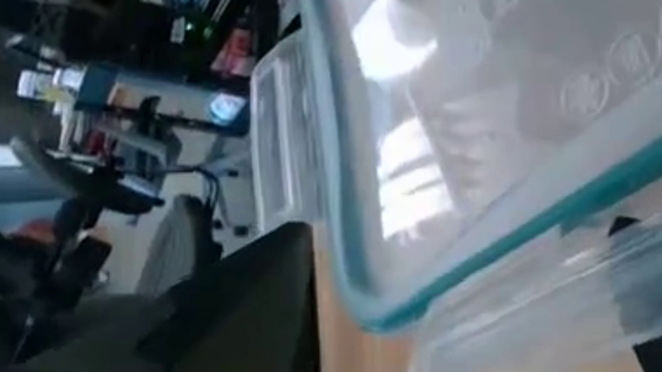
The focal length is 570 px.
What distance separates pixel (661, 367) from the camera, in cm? 8.3 cm.
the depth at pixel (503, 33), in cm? 23.7 cm.
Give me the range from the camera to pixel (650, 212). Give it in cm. 16.7 cm.
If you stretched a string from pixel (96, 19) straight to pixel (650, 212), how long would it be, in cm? 60.3 cm.
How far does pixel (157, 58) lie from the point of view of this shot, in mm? 648 mm.
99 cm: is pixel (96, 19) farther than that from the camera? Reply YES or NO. NO.
